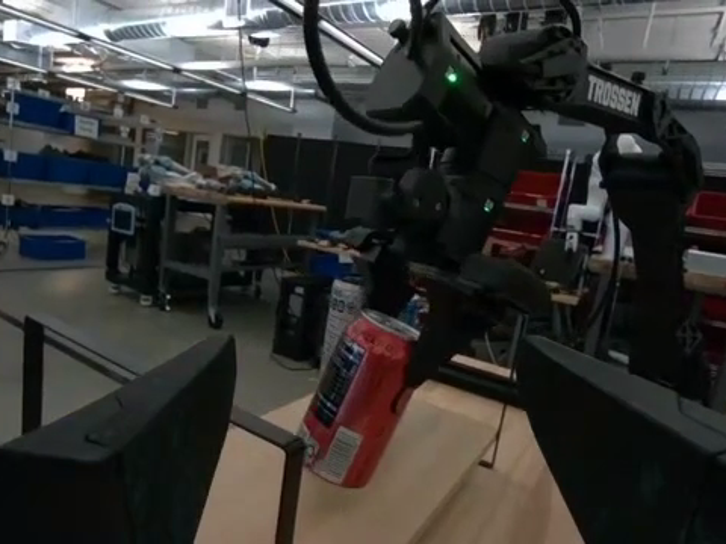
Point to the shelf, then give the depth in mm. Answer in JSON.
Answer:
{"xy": [454, 463], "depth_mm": 460}

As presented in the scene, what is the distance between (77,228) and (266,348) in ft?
9.15

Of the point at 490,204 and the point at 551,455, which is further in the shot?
the point at 490,204

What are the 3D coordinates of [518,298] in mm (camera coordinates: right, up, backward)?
(90, -15, -290)

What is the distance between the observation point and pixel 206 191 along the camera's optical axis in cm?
362.4

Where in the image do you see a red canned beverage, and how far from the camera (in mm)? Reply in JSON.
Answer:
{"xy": [360, 396], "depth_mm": 334}

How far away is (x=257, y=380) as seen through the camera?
9.130ft

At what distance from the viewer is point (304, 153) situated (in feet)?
15.61

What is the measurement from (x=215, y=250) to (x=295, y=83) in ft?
7.44

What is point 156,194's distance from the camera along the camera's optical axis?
371.4 cm

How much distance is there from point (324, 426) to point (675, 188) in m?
0.43

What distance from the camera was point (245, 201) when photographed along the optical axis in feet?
11.91

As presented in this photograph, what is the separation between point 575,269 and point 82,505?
3024mm

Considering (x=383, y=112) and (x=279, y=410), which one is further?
(x=279, y=410)

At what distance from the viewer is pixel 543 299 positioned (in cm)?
29.7

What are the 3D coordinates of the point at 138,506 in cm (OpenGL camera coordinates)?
(-2.8, -2.9, -5.9)

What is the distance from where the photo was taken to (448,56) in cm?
30.7

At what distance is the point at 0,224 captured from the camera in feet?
14.11
